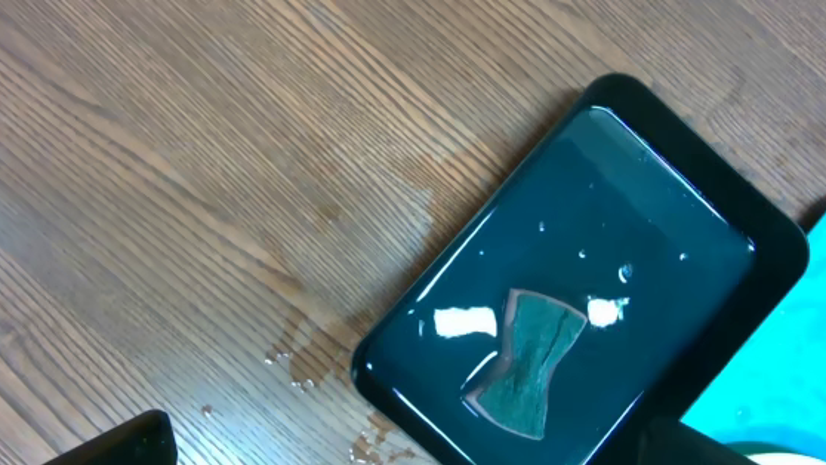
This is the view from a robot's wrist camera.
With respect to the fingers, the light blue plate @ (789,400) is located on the right.
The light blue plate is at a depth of 34.3cm.
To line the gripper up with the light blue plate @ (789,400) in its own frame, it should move 27.6cm to the right and 16.5cm down.
